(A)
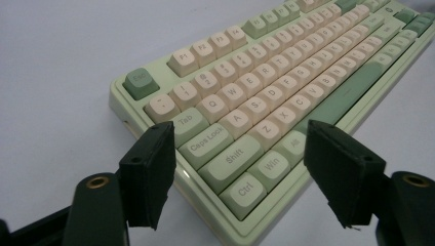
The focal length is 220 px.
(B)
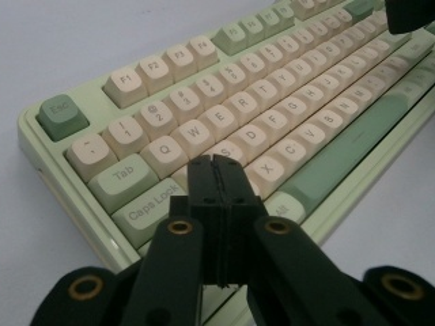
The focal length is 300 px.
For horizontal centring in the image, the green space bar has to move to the left.
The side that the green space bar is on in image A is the right.
